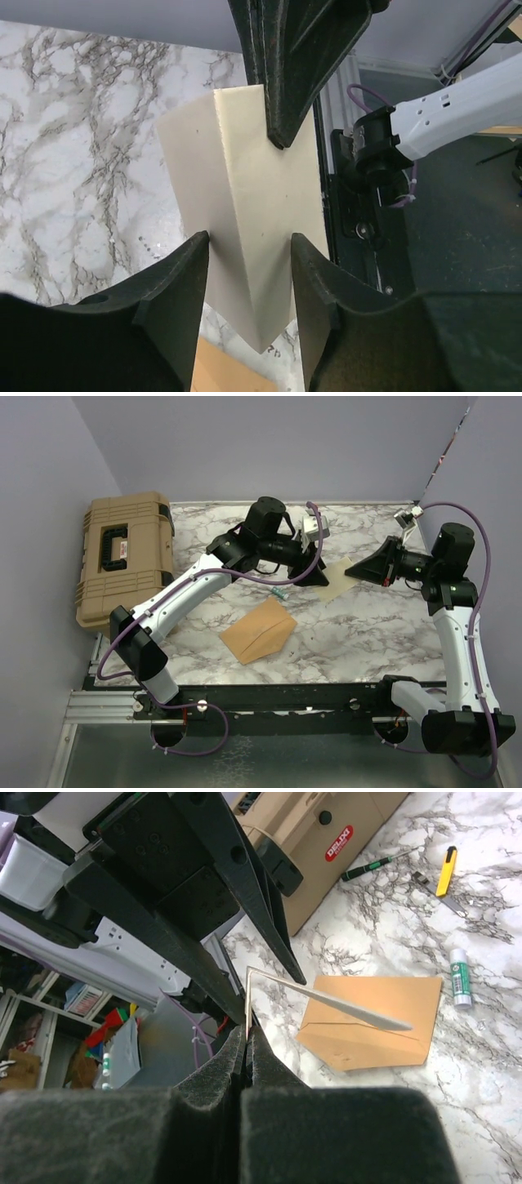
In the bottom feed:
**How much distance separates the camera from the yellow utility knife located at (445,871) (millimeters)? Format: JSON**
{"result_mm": 506}

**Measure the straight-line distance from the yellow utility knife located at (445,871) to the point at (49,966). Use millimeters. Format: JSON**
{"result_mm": 887}

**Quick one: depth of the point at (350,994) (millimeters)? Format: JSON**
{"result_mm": 540}

